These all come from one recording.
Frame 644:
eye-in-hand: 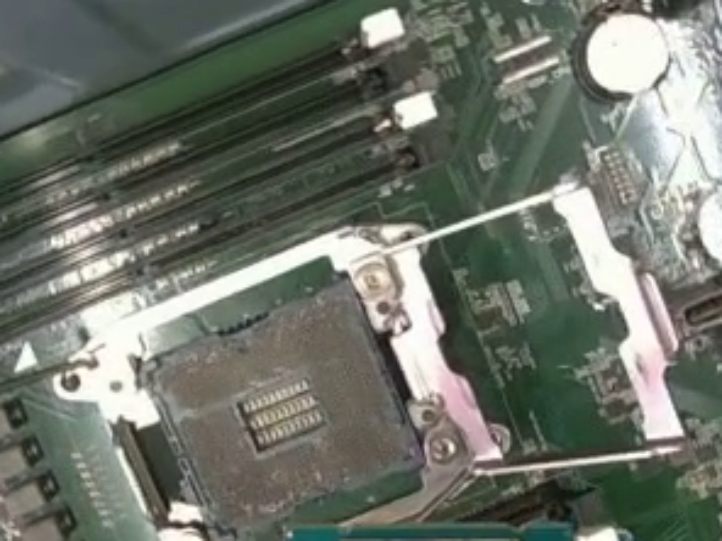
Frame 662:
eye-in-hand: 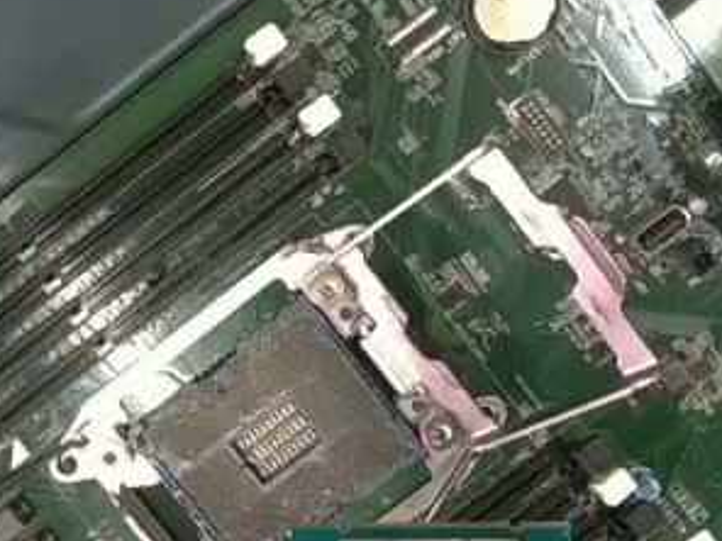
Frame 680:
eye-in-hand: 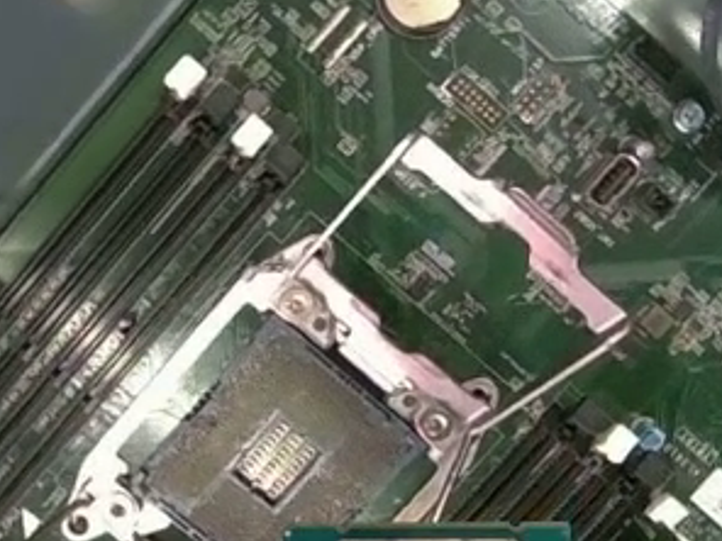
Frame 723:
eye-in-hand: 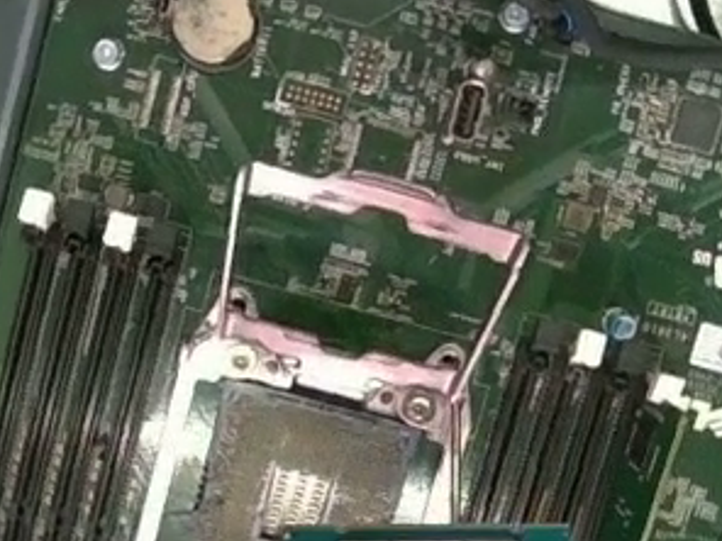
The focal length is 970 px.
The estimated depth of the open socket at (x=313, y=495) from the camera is 25.0 centimeters.
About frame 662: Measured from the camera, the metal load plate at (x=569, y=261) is 24.7 centimeters away.
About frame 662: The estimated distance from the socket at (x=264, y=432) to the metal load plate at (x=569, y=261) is 9.0 centimeters.
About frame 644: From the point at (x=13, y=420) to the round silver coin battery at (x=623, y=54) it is 18.1 centimeters.
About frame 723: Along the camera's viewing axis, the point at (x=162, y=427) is 25.0 centimeters out.
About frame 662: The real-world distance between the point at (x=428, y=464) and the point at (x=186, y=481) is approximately 6.3 centimeters.
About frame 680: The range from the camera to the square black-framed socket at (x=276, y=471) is 25.1 centimeters.
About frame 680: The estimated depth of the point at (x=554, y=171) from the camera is 24.7 centimeters.
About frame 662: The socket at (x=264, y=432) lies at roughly 24.9 centimeters from the camera.
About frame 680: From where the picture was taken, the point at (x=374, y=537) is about 14.7 centimeters away.
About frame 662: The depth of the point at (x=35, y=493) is 25.4 centimeters.
